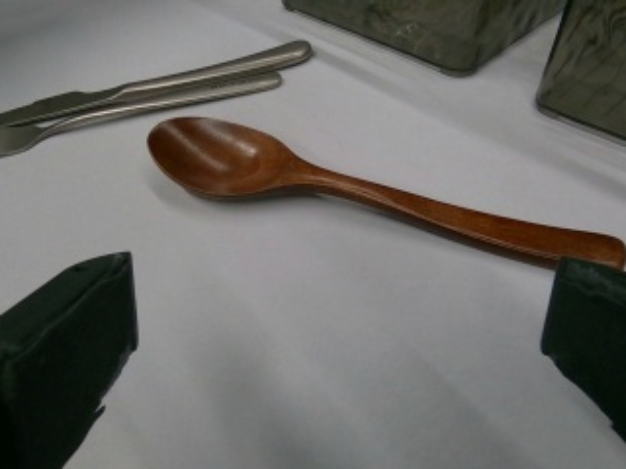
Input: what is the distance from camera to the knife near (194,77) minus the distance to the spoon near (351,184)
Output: 7.2 cm
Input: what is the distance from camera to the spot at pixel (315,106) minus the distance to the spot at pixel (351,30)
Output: -4.0 cm
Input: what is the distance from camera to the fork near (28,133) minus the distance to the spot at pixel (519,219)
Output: 7.1 cm
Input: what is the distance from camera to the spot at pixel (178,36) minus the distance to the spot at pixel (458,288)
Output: 13.7 cm
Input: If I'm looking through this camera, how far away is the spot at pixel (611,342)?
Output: 7.7 cm
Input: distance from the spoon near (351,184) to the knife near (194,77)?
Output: 12.7 cm
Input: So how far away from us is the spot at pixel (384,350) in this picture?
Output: 12.7 cm
